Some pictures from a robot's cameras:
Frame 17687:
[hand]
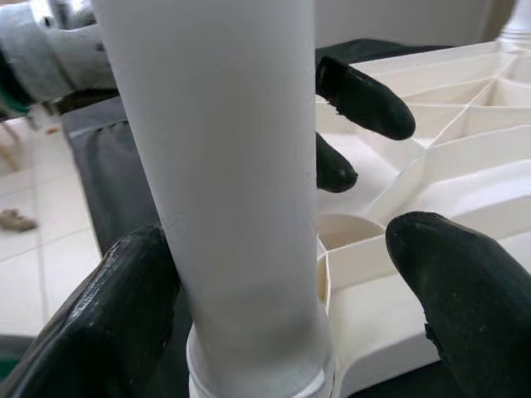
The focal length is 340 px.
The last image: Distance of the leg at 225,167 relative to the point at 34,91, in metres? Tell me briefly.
Best guess: 0.206 m.
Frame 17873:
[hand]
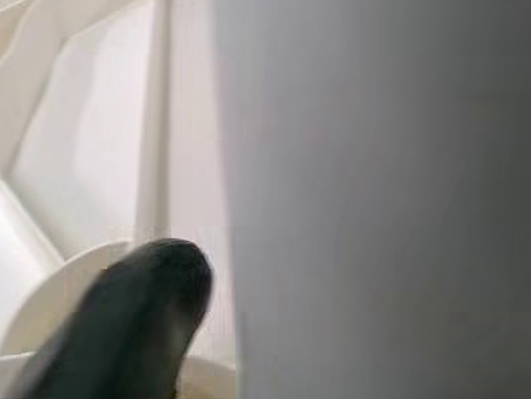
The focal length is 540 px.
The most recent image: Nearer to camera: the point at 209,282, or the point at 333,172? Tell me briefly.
Should be the point at 333,172.
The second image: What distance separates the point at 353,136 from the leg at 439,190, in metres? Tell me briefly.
Straight line: 0.008 m.
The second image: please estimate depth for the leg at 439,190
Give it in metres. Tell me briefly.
Close to 0.041 m.
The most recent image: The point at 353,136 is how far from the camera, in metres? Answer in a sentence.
That's 0.042 m.
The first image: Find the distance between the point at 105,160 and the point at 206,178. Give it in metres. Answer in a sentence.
They're about 0.336 m apart.
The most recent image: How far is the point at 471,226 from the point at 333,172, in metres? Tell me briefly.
Approximately 0.012 m.
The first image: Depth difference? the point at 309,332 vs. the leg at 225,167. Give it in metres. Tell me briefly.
Around 0.027 m, I think.
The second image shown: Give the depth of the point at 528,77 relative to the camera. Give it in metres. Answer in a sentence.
That's 0.036 m.
